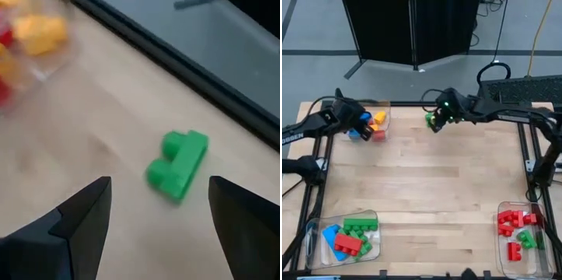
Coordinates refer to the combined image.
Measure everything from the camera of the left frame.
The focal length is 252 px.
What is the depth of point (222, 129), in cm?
26.8
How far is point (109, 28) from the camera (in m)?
0.333
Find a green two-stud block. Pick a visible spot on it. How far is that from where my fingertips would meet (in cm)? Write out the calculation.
Where the fingertips would meet: pixel (161, 183), depth ~ 10.9 cm
Green two-stud block: pixel (177, 164), depth ~ 22.5 cm
Ahead = object depth - fingertip depth = 22.5 - 10.9 = 11.6 cm
Right of the fingertips ~ 2.6 cm
Down from the fingertips ~ 0.2 cm
Distance = sqrt(ahead**2 + right**2 + down**2) = sqrt(11.6**2 + 2.6**2 + 0.2**2) = 11.9 cm
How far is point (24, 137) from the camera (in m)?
0.287
